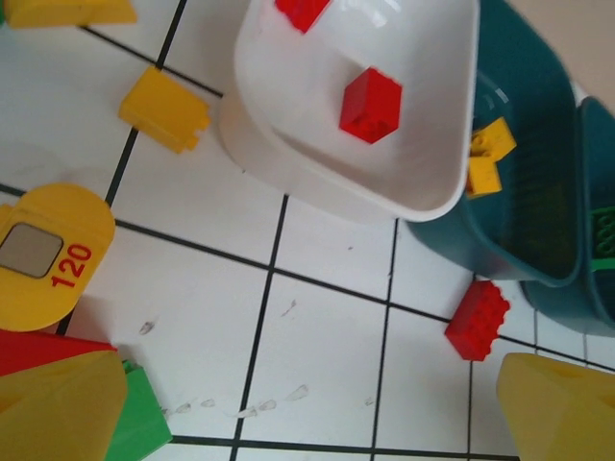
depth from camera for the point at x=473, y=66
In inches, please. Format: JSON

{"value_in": 10.9}

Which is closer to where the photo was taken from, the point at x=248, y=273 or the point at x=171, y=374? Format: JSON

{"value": "point at x=171, y=374"}

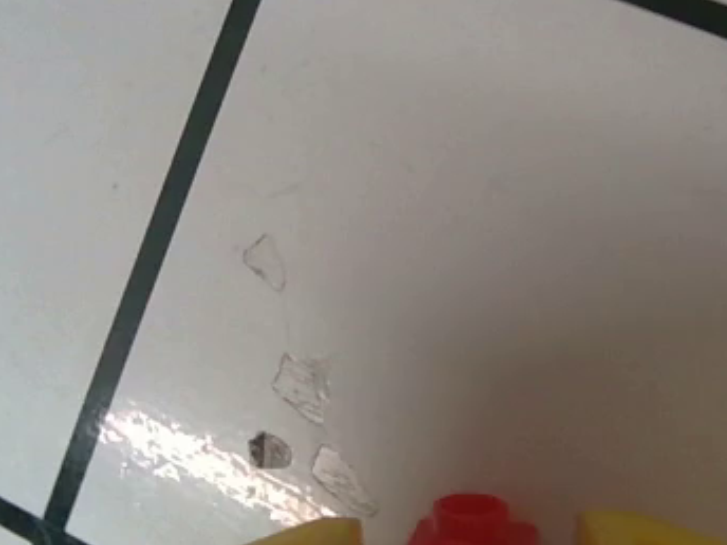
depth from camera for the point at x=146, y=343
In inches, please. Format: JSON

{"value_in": 4.7}

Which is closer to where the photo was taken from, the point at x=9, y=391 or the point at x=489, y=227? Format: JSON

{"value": "point at x=489, y=227"}

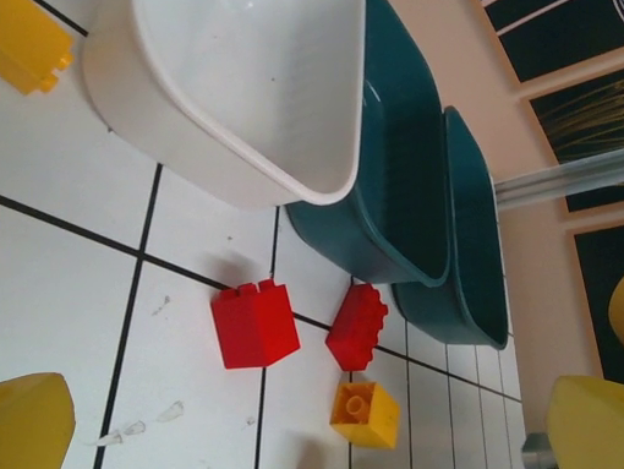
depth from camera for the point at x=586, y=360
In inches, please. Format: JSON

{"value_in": 30.1}

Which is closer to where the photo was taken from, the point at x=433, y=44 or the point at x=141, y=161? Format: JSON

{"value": "point at x=141, y=161"}

